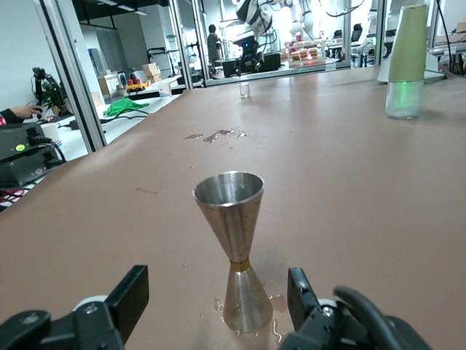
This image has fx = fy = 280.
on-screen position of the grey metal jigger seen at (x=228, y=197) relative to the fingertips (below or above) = above
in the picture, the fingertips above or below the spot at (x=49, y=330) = above
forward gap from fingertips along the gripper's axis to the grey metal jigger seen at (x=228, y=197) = 4.2 centimetres
